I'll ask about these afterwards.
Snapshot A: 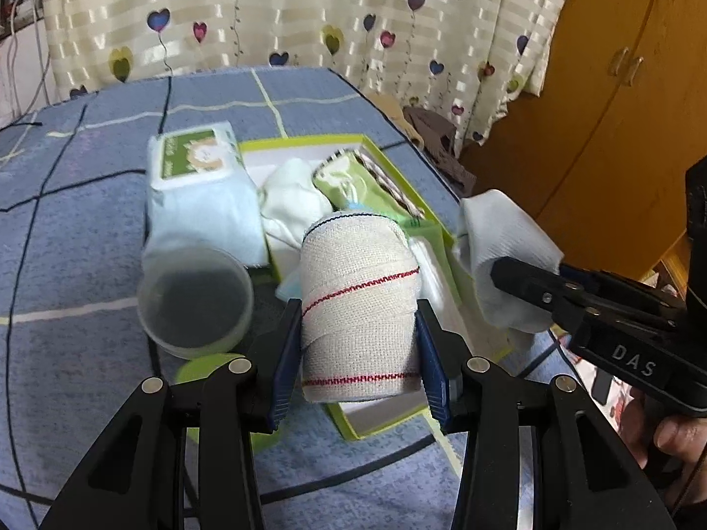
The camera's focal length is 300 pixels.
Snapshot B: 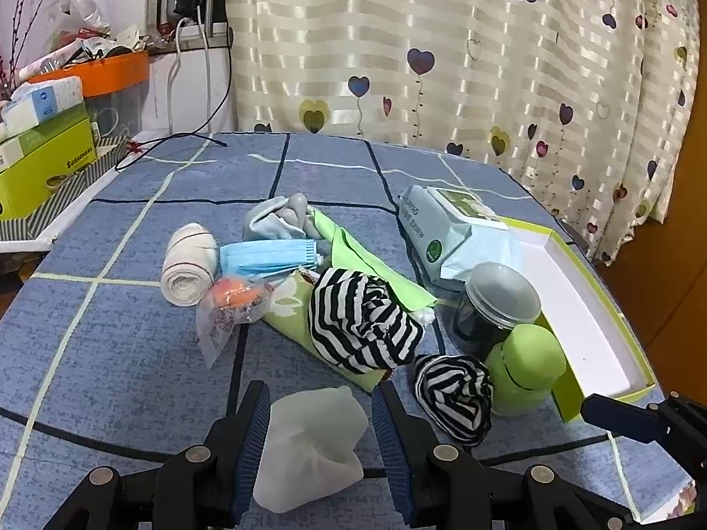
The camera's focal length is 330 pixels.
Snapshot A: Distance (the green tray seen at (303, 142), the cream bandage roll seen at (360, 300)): 0.261m
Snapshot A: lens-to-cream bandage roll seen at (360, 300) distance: 0.098m
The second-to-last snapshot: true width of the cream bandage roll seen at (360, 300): 0.041m
